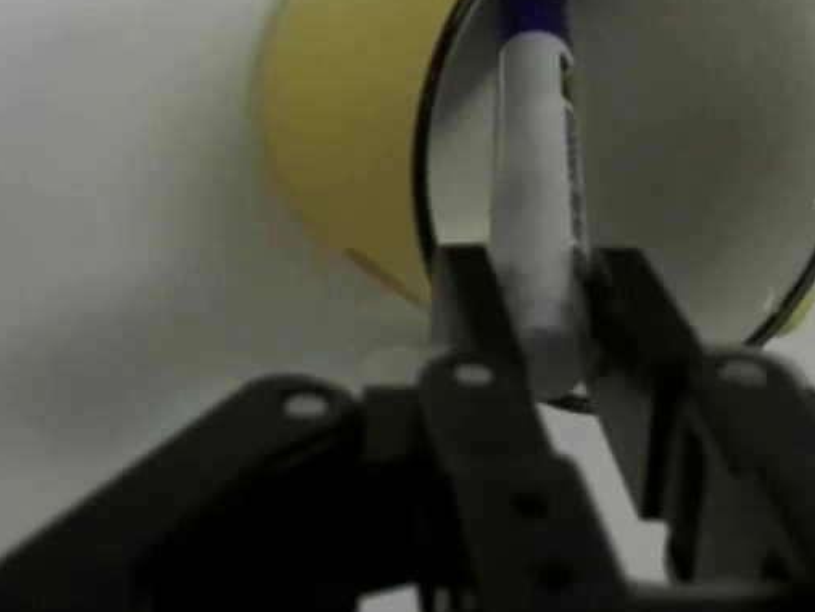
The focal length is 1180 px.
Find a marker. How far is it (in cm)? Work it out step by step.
Pixel: (535, 152)
Opposite edges: (488, 193), (580, 186)
Span in pixels = √((580 − 488)² + (193 − 186)²) = 92 px
Real span ≈ 1.4 cm
Distance = focal length × real span / span in pixels = 1180 × 1.4 / 92 = 18.0 cm
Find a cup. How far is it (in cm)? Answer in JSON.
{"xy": [353, 71], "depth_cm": 21.9}
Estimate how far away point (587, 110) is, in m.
0.283
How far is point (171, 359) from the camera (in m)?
0.266
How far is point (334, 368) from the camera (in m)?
0.284
